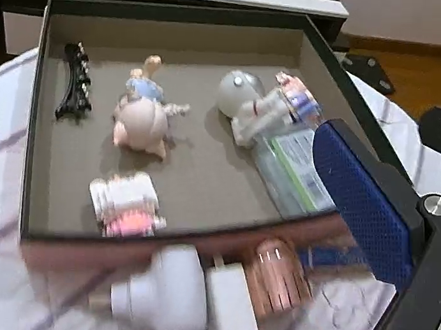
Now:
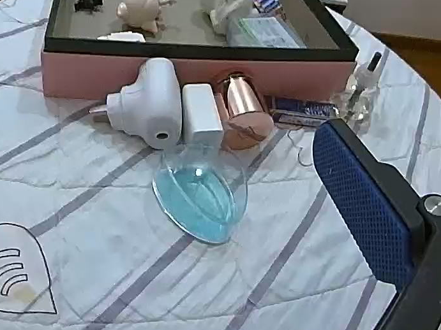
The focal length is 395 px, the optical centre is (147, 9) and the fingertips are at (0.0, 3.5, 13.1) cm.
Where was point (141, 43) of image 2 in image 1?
[155, 232]
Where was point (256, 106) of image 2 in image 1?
[298, 291]
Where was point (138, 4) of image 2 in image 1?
[142, 128]
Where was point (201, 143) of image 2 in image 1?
out of view
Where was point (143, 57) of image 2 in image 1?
[158, 246]
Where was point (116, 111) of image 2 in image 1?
[124, 312]
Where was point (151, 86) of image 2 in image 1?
[170, 288]
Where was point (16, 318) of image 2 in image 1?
out of view
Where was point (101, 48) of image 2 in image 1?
[100, 241]
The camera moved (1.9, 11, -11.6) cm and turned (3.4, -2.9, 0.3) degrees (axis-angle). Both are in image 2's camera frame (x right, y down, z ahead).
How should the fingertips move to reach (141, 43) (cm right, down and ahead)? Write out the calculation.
Match in image 1: (155, 232)
Lens distortion: too large to triangulate
Depth by eye ≈ 30.2 cm
Right of the camera = (x - centre x) · depth / focal length = (141 - 147) · 30.2 / 395 = -0.5 cm
Down from the camera = (y - centre y) · depth / focal length = (43 - 9) · 30.2 / 395 = 2.6 cm
Offset = (right, down, depth) - fingertips = (-0.5, 2.6, 30.2) - (0.0, 3.5, 13.1) = (-0.5, -0.9, 17.1) cm
Is that point where the fingertips would close? no
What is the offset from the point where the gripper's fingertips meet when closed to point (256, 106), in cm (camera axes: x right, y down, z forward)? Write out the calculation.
Match in image 1: (298, 291)
Lens distortion: too large to triangulate
Depth by eye ≈ 28.5 cm
Right of the camera ≈ 8.3 cm
Down from the camera ≈ 7.4 cm
Offset = (right, down, depth) - fingertips = (8.3, 7.4, 28.5) - (0.0, 3.5, 13.1) = (8.3, 3.9, 15.4) cm
Is that point where the fingertips would close? no
